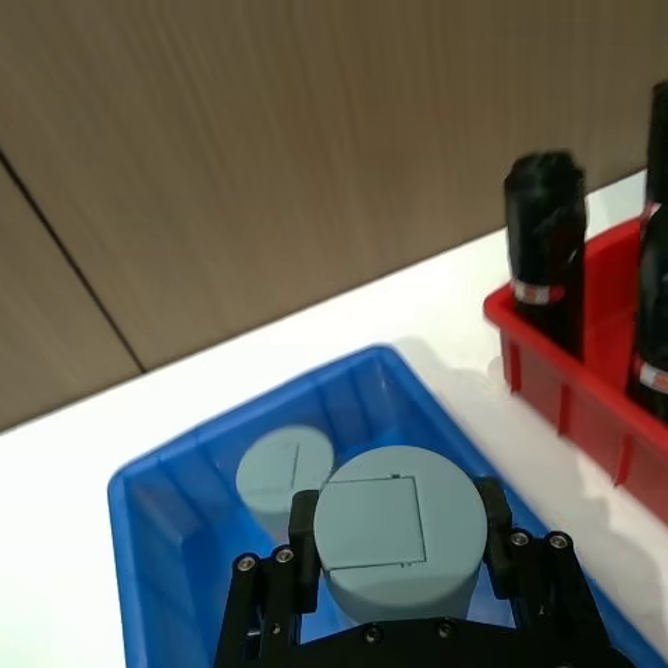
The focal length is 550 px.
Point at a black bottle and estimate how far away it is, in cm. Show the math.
Position in the image: (544, 188)
Edge pixels: (509, 258), (584, 254)
Span in the image = √((584 − 509)² + (258 − 254)²) = 75 px
Actual span ≈ 4.0 cm
Depth = focal length × actual span / span in the image = 550 × 4.0 / 75 = 29.3 cm
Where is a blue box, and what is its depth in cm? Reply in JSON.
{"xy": [180, 518], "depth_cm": 31.7}
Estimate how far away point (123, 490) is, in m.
0.279
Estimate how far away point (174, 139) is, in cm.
38.5
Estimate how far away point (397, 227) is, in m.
0.494
